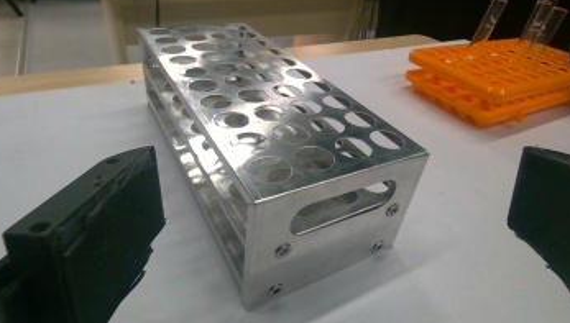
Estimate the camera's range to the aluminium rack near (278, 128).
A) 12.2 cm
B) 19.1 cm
B
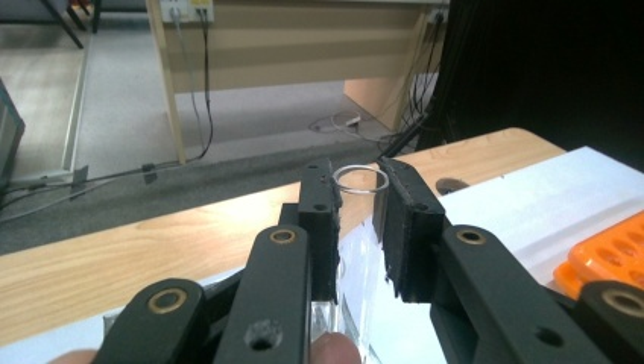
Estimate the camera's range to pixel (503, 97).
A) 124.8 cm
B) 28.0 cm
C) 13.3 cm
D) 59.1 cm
A
